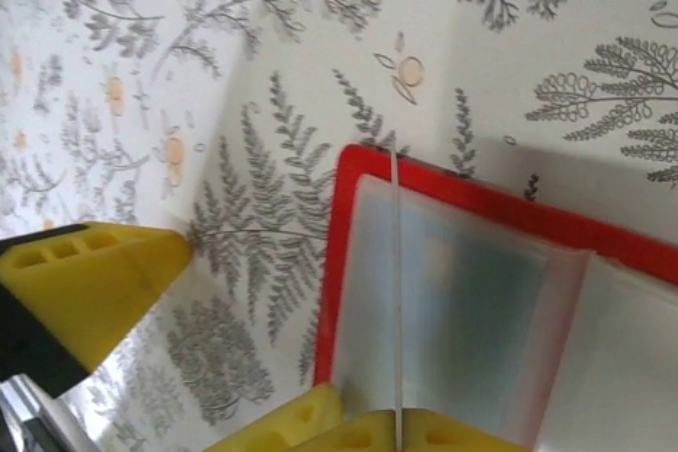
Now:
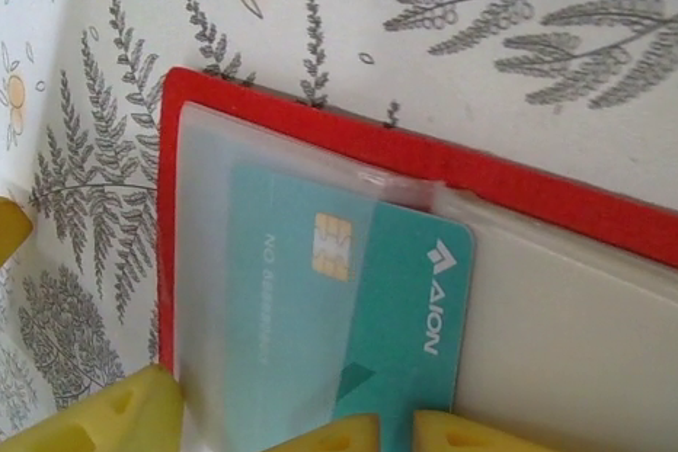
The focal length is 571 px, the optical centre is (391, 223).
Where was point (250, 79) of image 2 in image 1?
[404, 151]
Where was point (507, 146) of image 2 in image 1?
[631, 211]
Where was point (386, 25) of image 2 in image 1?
[527, 116]
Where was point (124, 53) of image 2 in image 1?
[283, 124]
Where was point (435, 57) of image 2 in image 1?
[570, 142]
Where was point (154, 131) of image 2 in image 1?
[311, 189]
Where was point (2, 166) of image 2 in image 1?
[158, 211]
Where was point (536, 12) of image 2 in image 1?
[654, 113]
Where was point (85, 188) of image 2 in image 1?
[240, 233]
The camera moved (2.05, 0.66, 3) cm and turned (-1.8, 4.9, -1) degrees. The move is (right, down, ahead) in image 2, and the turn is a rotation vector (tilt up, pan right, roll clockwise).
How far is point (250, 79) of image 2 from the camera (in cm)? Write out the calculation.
Match in image 1: (404, 151)
Lens distortion: small
With the camera's turn undone = (404, 151) rotated by (1.8, -4.9, 1) degrees = (356, 132)
Shift in x = 356 − 250 = 106 px
Pixels from centre = 356 − 391 = -35 px
Depth = (focal length × move right − pixels from centre × move ahead) / shift = (571 × 2.05 − (-35) × 3) / 106 = (1170.55 − (-105)) / 106 = 1275.55 / 106 = 12.0 cm
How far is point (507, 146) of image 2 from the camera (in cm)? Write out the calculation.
Match in image 1: (631, 211)
Lens distortion: small
With the camera's turn undone = (631, 211) rotated by (1.8, -4.9, 1) degrees = (576, 197)
Shift in x = 576 − 507 = 69 px
Pixels from centre = 576 − 391 = 185 px
Depth = (focal length × move right − pixels from centre × move ahead) / shift = (571 × 2.05 − 185 × 3) / 69 = (1170.55 − 555) / 69 = 615.55 / 69 = 8.9 cm
